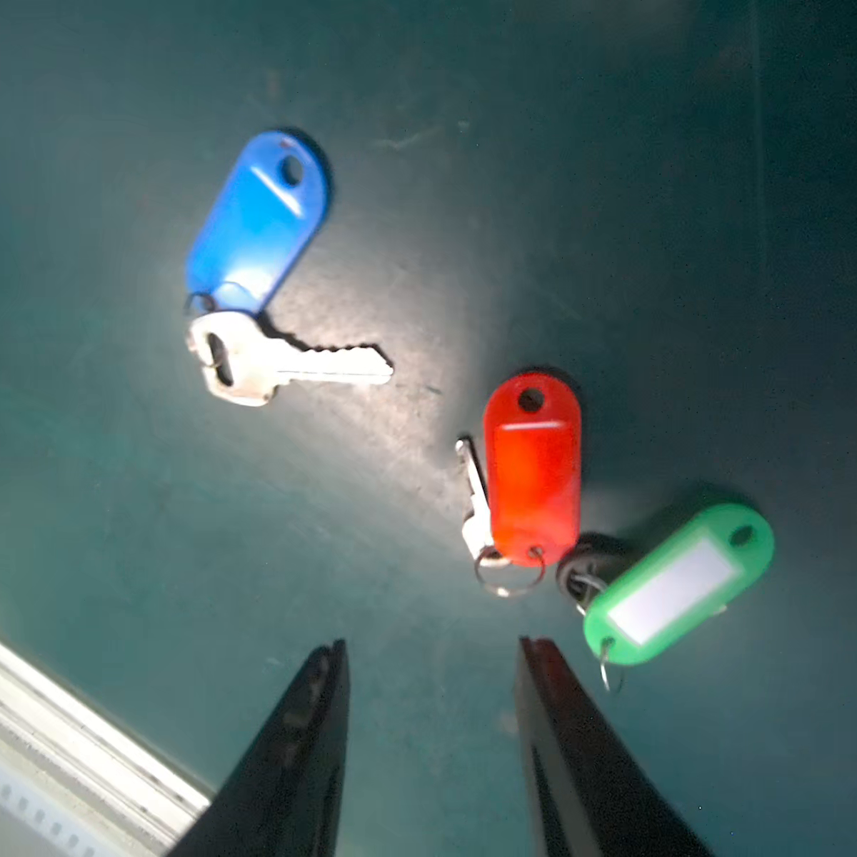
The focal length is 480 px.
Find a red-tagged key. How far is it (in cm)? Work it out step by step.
Pixel: (534, 475)
Edges: (532, 371), (532, 566)
Size in pixels = 566 - 371 = 195 px
Physical size ≈ 4.9 cm
Distance from the camera = focal length * physical size / size in pixels = 480 * 4.9 / 195 = 12.1 cm
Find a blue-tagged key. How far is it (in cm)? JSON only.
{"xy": [255, 216], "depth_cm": 11.2}
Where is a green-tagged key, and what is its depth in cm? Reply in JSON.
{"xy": [679, 586], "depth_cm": 11.4}
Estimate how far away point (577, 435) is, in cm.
11.1
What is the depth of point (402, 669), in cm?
15.6
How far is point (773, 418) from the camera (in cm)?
10.3
